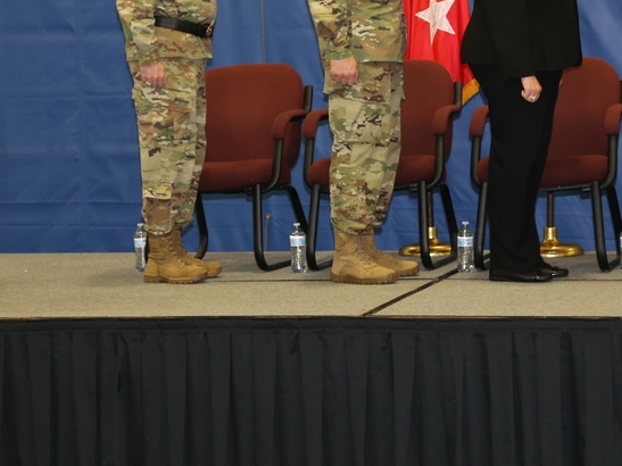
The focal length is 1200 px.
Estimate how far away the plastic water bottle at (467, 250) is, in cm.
493.0
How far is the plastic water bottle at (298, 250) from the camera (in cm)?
503.1
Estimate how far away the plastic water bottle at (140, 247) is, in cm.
519.9
